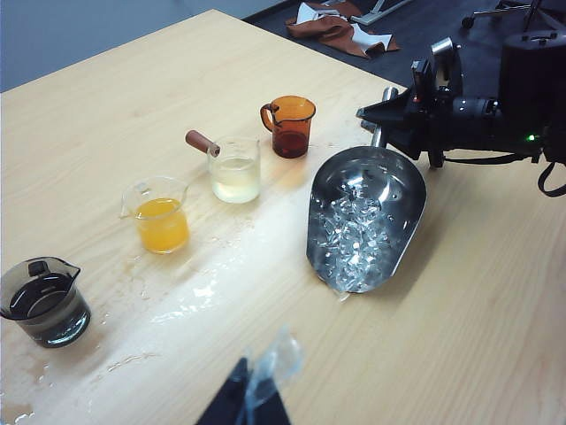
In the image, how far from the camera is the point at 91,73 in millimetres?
656

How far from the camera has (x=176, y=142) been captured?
54.9cm

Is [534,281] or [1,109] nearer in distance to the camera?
[534,281]

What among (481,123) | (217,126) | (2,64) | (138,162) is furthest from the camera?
(2,64)

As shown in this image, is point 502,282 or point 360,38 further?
point 360,38

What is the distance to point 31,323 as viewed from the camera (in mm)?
320

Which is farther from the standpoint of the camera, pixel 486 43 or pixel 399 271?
pixel 486 43

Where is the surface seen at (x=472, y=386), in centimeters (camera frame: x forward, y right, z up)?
(34.3, 15.5, -14.7)

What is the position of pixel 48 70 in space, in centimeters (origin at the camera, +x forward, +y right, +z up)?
(166.0, -99.8, 59.0)

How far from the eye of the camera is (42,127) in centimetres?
55.6

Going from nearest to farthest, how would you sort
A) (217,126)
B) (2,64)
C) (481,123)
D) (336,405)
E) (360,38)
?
(336,405), (481,123), (217,126), (2,64), (360,38)

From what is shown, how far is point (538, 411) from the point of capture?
0.331 meters

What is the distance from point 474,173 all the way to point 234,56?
44.9 centimetres

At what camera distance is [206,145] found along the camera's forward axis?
18.87 inches

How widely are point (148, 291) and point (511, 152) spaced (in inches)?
15.68

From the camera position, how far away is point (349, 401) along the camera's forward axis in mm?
331

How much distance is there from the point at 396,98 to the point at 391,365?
0.295 m

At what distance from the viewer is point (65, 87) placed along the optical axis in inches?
24.60

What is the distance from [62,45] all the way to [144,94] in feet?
4.475

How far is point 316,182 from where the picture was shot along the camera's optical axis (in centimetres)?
44.8

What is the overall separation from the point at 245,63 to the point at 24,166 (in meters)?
0.381

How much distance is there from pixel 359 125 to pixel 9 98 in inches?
20.60

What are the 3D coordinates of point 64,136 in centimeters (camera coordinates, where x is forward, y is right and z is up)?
(54.5, -30.5, 10.3)
